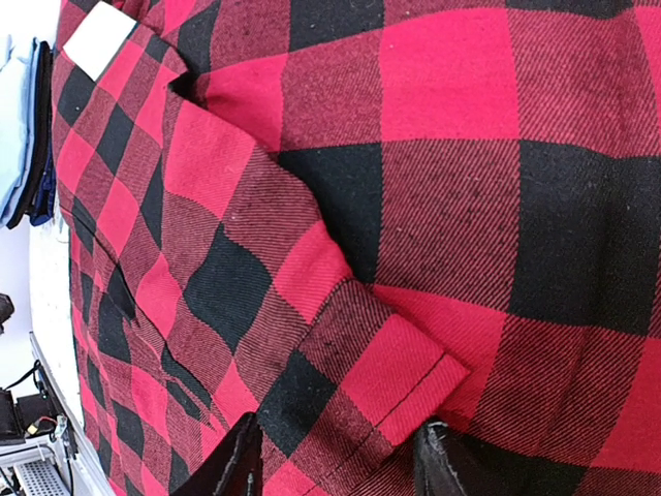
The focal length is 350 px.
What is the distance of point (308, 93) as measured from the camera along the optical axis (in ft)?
0.369

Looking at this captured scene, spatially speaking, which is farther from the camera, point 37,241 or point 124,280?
point 37,241

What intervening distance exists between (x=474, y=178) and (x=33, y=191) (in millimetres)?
455

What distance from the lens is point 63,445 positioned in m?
0.412

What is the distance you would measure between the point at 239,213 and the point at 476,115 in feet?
0.275

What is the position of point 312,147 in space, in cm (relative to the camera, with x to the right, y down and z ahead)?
(-0.7, -3.2, 11.2)

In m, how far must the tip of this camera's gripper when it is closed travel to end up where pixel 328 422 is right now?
0.003

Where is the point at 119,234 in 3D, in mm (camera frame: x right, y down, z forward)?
(-132, -8, 192)

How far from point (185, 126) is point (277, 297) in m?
0.076

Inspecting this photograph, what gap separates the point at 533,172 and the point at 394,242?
0.138ft

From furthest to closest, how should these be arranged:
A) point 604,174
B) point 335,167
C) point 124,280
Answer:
1. point 124,280
2. point 335,167
3. point 604,174

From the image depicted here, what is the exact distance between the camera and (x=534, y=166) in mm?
73

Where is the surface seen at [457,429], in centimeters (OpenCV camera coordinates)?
(3.4, 5.0, 8.3)

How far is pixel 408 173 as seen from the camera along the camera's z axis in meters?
0.093

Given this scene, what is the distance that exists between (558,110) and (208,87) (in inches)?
5.23

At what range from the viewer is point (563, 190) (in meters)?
0.069

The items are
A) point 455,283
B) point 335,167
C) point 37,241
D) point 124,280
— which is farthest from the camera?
point 37,241

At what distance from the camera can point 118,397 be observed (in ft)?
0.651

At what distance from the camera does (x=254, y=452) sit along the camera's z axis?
0.083 metres

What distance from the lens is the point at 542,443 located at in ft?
0.233

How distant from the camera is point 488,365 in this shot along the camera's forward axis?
0.080 metres

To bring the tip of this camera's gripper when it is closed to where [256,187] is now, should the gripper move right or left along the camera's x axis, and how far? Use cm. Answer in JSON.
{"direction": "left", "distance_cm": 2.7}

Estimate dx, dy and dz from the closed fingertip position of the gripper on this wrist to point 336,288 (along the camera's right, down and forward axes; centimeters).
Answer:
(0.0, -4.1, 0.3)

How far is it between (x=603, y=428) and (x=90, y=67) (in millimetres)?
329

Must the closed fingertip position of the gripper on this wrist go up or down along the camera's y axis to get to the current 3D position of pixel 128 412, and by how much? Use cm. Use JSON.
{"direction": "down", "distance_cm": 6.4}

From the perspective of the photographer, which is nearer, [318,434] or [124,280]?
[318,434]

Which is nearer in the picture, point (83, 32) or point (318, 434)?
point (318, 434)
